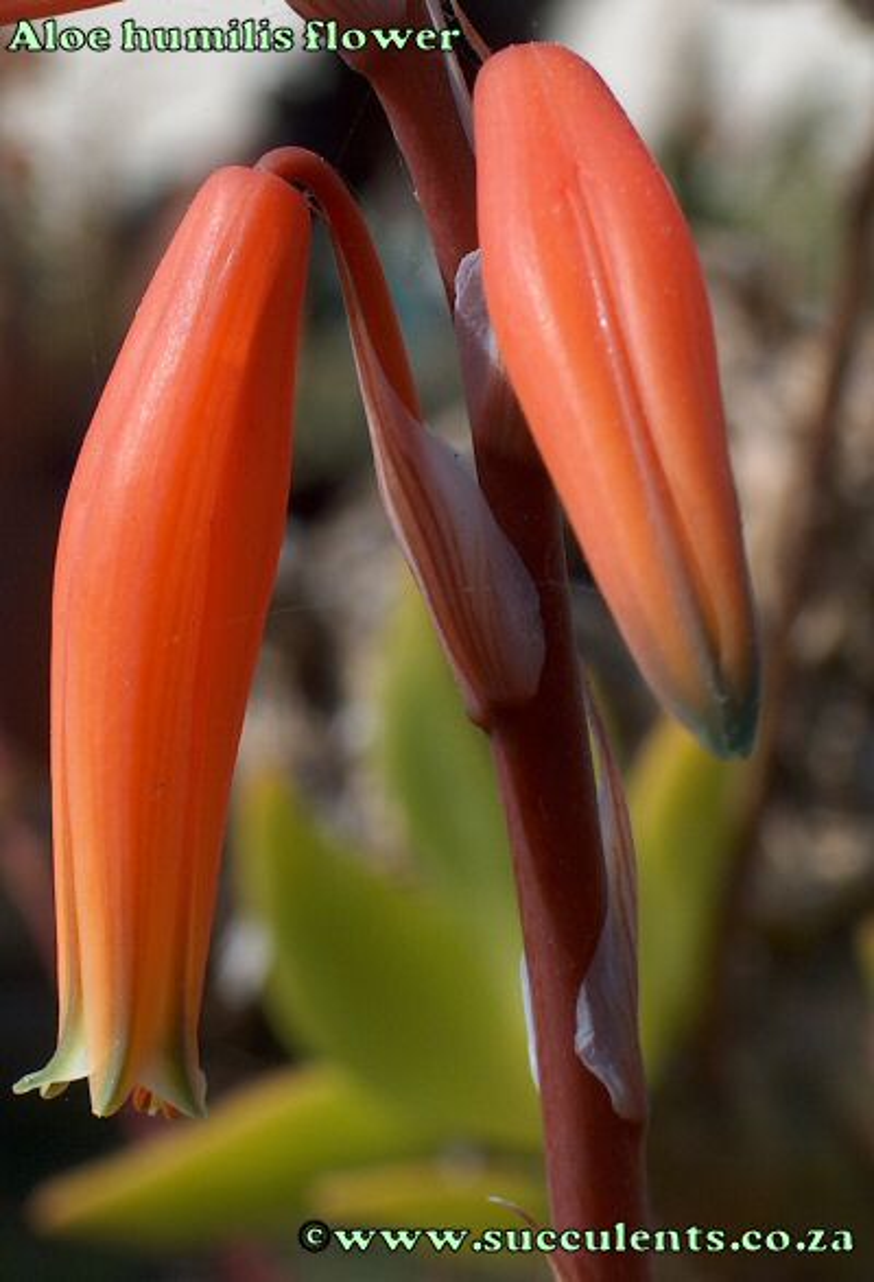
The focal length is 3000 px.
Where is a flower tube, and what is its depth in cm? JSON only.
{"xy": [169, 634], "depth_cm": 11.6}
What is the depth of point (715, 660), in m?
0.104
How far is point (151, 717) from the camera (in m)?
0.116
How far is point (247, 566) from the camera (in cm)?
11.7
